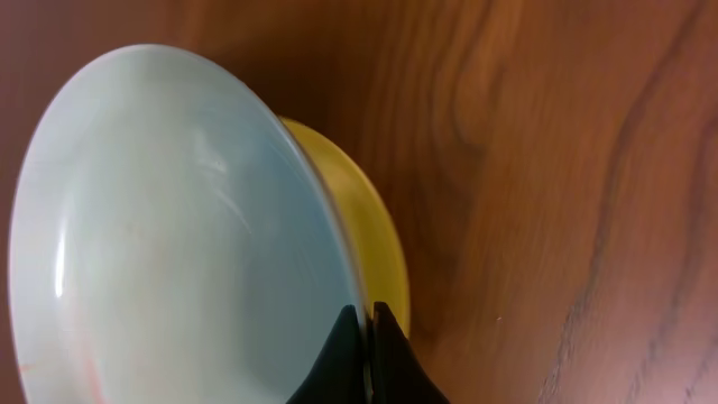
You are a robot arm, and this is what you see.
<question>Depth reading at point <669, 166>? Give it in inches.</question>
<answer>I'd say 5.3 inches.</answer>
<question>What's the depth to point <628, 16>? Give it in inches.</question>
<answer>The depth is 5.8 inches.</answer>
<question>Okay, point <444, 75> versus point <585, 95>: which one's closer to the camera?</question>
<answer>Closer: point <585, 95></answer>
<question>How far away from the viewer does point <533, 238> sit? Give it in inches.</question>
<answer>Close to 5.9 inches.</answer>
